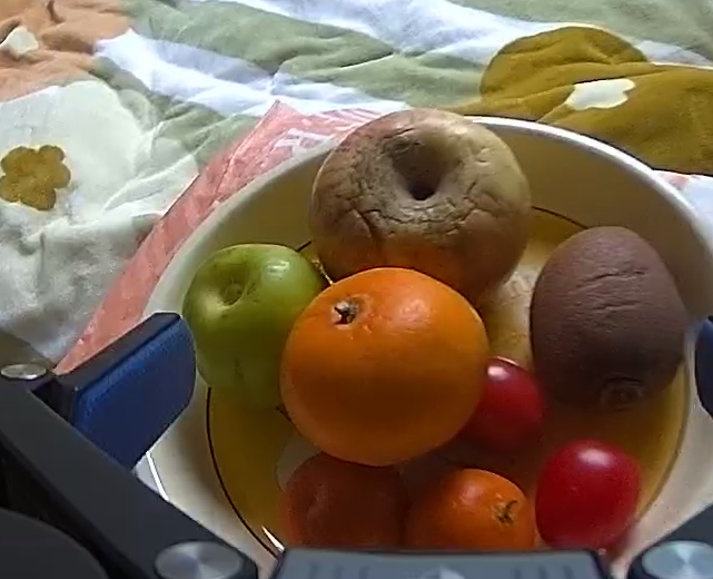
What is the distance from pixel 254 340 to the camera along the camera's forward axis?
9.92 inches

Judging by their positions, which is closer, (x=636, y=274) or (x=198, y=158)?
(x=636, y=274)

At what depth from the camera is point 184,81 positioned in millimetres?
743

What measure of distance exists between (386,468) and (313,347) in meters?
0.04

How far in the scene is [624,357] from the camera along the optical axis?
237mm

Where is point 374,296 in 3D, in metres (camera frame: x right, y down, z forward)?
(0.005, 0.002, 0.223)

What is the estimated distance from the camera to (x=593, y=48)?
0.66 m

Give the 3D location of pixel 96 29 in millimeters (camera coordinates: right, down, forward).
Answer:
(-279, -262, 814)

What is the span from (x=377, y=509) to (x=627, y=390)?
8.1cm

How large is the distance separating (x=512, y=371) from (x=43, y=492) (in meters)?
0.18

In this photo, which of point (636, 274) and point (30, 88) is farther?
point (30, 88)

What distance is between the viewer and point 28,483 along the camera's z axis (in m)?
0.08

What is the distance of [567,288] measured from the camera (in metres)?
0.25

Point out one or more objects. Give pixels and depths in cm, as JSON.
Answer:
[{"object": "wrinkled brown apple", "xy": [418, 202], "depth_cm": 25.9}, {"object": "cream bowl", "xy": [694, 222], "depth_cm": 26.1}, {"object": "kiwi", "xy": [605, 315], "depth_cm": 24.1}, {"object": "green apple", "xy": [246, 305], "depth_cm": 25.4}]

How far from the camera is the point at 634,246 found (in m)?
0.26

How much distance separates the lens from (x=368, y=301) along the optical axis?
0.22 meters

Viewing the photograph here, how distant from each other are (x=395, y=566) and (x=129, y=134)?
69.4 cm

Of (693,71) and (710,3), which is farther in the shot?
(710,3)
